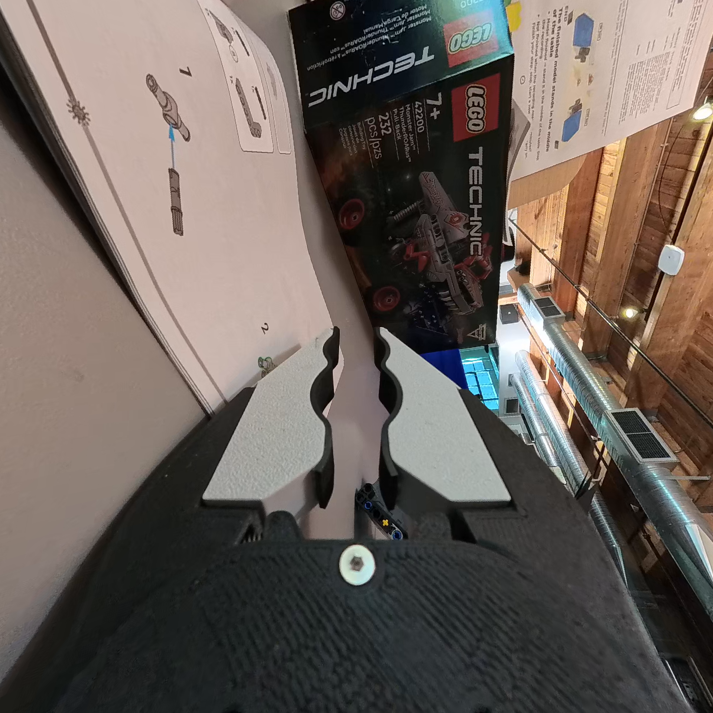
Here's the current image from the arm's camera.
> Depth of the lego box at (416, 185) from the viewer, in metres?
The camera is 0.236 m from the lego box at (416, 185).
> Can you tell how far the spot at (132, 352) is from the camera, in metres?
I'd say 0.071 m.
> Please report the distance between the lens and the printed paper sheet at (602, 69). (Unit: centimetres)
The camera is 33.6 cm from the printed paper sheet at (602, 69).
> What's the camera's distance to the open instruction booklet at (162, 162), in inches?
Its depth is about 3.1 in.
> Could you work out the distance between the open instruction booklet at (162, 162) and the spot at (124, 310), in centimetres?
About 4.2 cm.
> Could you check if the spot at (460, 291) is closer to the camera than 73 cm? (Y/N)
Y
